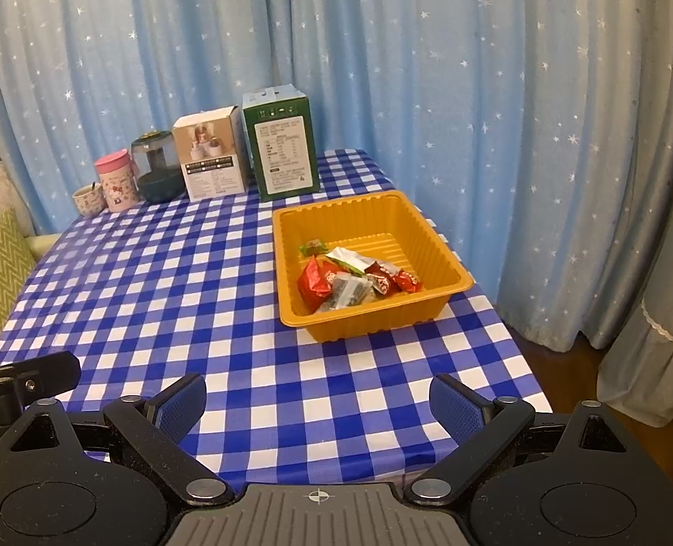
I'd like the distance from the camera to the blue-and-white checked tablecloth at 196,290. A rough figure will do.
Answer:
565 millimetres
Does the spot at pixel 118,128 appear closer to the camera than the spot at pixel 265,108 in this picture? True or false?
Answer:
false
What's the depth of the spot at pixel 297,201 in this frame? A rough figure will do.
Answer:
772 millimetres
Please give distance of the spot at pixel 118,128 from the blue-and-white checked tablecloth at 196,290. A rough figure will do.
Answer:
869 millimetres
How far back from the lens is the spot at pixel 224,453? A rough figure will do.
Answer:
340 millimetres
